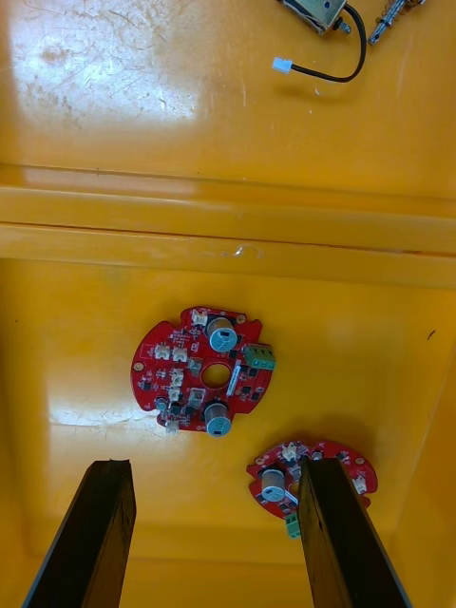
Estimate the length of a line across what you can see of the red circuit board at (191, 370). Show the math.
True span ≈ 7.4 cm
Edge pixels: (131, 383), (245, 359)
Span in the image = √((245 − 131)² + (383 − 359)²) = 116 px
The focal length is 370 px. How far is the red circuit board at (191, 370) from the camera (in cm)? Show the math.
Depth = focal length × true span ÷ span in the image = 370 × 7.4 ÷ 116 = 23.6 cm
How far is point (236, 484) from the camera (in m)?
0.28
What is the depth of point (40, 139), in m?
0.20
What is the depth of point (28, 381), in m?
0.25
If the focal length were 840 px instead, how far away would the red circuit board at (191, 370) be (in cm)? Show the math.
Depth = focal length × true span ÷ span in the image = 840 × 7.4 ÷ 116 = 53.6 cm
